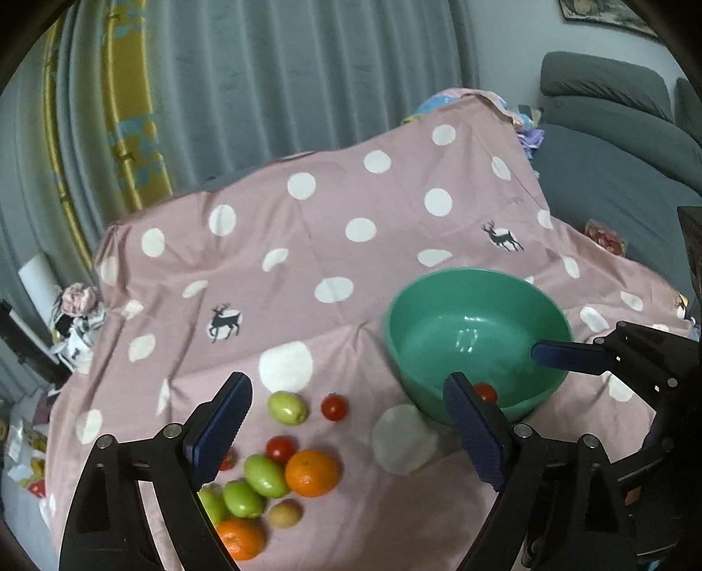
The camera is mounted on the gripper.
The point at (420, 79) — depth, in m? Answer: Roughly 0.896 meters.
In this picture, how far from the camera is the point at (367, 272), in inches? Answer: Roughly 19.2 inches.
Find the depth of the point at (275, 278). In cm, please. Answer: Roughly 50.7 centimeters.
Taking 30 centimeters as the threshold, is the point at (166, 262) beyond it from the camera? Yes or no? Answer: Yes.
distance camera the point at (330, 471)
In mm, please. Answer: Roughly 199 millimeters.
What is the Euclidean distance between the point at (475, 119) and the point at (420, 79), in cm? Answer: Roughly 65.3 centimeters.
